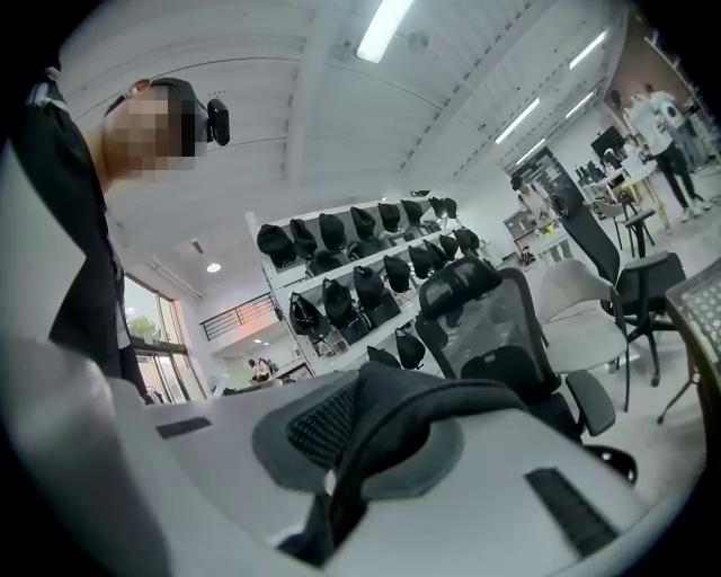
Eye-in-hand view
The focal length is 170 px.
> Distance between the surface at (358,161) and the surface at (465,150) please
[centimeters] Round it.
264 centimeters
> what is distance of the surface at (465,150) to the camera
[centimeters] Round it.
273 centimeters
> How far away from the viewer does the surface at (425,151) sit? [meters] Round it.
2.18 meters
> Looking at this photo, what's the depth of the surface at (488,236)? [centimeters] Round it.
433 centimeters
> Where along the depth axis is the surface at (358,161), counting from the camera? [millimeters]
2059 millimeters
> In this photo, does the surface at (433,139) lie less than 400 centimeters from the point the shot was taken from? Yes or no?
Yes
